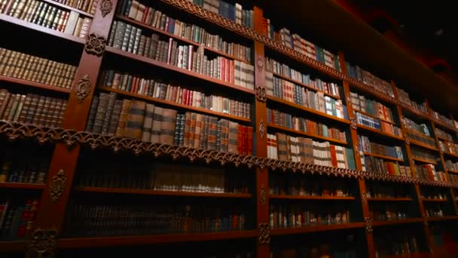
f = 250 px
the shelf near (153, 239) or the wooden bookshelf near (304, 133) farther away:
The wooden bookshelf
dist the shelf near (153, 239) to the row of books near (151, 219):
0.2m
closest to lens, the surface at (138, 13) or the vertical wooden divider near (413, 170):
The surface at (138, 13)
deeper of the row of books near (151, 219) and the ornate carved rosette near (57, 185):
The row of books
